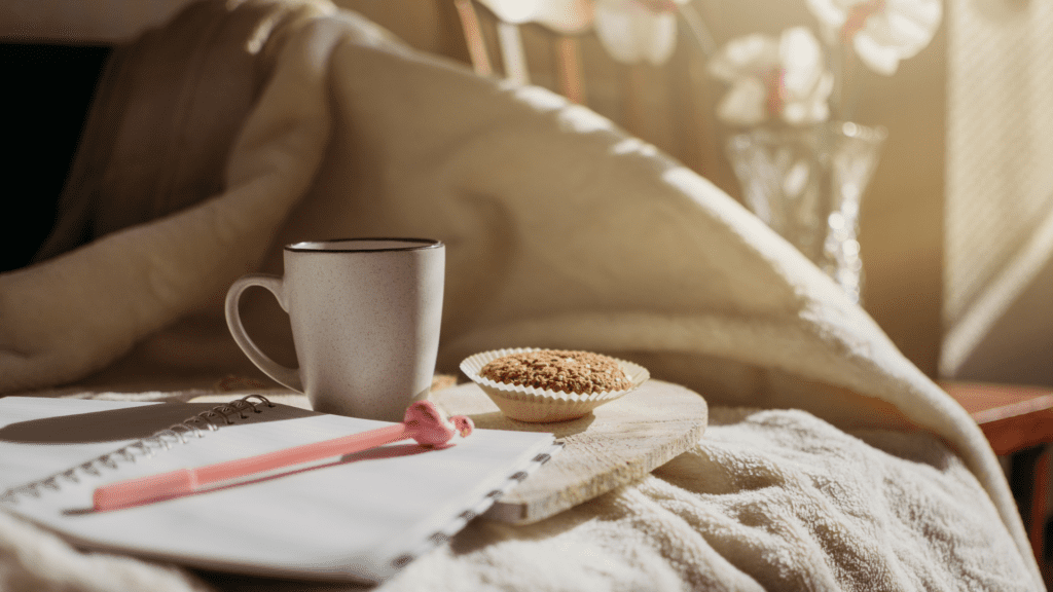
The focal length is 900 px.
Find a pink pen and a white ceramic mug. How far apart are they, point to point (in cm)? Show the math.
Pink pen: at (200, 477), depth: about 33.8 cm
White ceramic mug: at (355, 323), depth: about 44.3 cm
Difference in the image plane: about 6.7 cm
Depth difference = 44.3 - 33.8 = 10.5 cm
Straight-line distance = sqrt(difference in the image plane^2 + depth difference^2) = sqrt(6.7^2 + 10.5^2) = 12.5 cm
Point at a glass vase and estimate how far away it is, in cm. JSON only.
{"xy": [812, 189], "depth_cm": 81.5}
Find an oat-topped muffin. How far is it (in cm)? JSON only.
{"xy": [558, 371], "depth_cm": 46.1}
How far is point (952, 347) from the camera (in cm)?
98.6
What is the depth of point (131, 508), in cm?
32.6
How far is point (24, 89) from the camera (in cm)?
81.0
